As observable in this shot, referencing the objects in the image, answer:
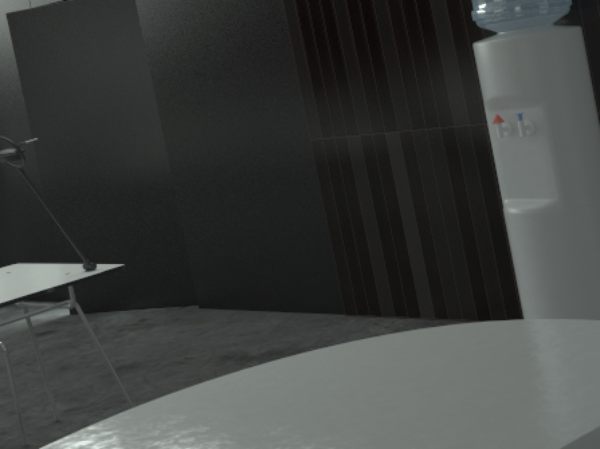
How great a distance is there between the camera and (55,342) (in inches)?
251

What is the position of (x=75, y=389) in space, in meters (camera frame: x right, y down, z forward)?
(-1.00, 0.73, 5.35)

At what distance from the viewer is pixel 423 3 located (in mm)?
5137

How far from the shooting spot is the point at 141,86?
655 cm

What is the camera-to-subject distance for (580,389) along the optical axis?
187cm

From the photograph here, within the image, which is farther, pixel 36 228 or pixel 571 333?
pixel 36 228

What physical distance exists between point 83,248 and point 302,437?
522cm

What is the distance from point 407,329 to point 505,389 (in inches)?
140

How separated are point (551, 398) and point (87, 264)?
274 centimetres

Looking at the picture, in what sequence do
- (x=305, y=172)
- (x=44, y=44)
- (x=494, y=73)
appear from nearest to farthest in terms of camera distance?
(x=494, y=73), (x=305, y=172), (x=44, y=44)

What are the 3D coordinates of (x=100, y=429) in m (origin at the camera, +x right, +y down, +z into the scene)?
(-0.34, 0.35, 2.06)

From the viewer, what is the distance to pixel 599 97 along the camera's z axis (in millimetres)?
4707

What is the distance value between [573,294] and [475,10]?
112 centimetres

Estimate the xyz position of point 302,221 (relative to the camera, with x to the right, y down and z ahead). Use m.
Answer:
(0.01, -0.02, 5.96)

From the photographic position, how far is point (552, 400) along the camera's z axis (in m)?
1.84

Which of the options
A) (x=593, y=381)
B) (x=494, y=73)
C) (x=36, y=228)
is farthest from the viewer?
(x=36, y=228)

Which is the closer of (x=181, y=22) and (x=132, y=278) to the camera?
(x=181, y=22)

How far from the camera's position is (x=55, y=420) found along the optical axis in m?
4.89

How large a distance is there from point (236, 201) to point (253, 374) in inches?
158

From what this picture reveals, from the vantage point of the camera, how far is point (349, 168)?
5.64 metres

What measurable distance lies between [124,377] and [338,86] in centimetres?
166

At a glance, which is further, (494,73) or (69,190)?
(69,190)

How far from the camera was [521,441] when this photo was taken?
5.54ft
